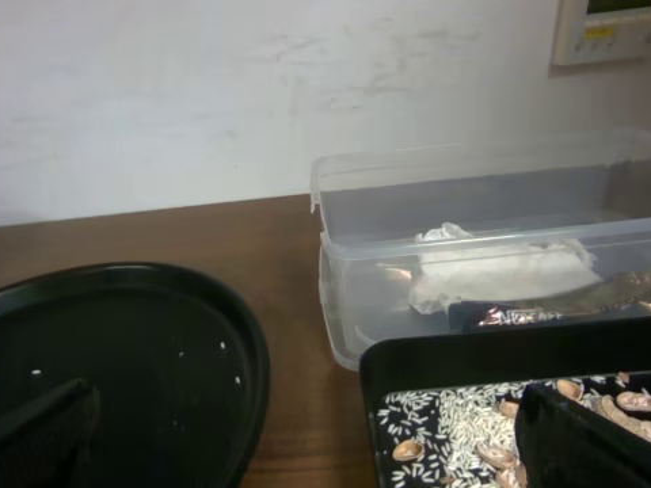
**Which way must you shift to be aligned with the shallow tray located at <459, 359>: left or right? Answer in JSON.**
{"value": "right"}

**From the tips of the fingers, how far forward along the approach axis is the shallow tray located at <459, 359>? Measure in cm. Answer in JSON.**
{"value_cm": 16}

